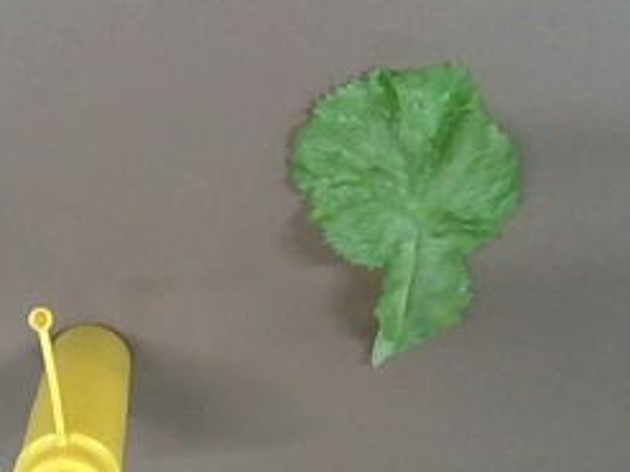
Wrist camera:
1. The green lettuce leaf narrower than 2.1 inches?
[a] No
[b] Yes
[a] No
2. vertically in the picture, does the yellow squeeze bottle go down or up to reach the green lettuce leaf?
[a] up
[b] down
[a] up
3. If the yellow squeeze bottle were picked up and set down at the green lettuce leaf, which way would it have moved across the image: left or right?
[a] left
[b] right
[b] right
